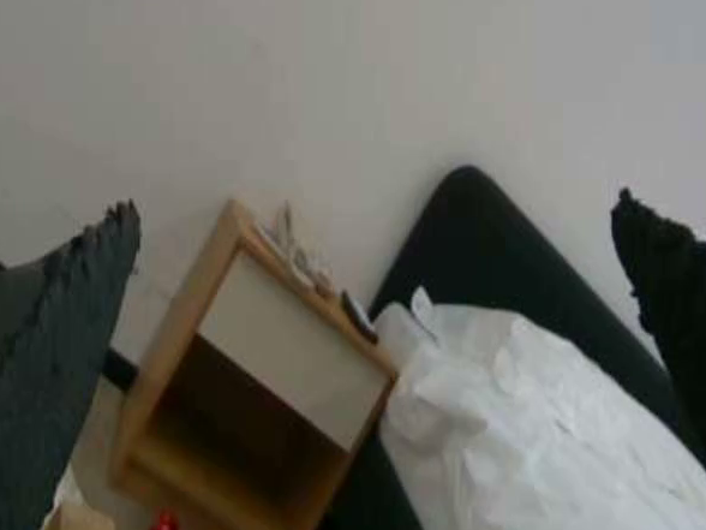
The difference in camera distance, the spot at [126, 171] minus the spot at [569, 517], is forty-nine centimetres.
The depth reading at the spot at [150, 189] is one hundred twenty-nine centimetres.
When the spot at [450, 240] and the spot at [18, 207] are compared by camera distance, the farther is the spot at [450, 240].
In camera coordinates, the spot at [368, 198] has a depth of one hundred forty-two centimetres.
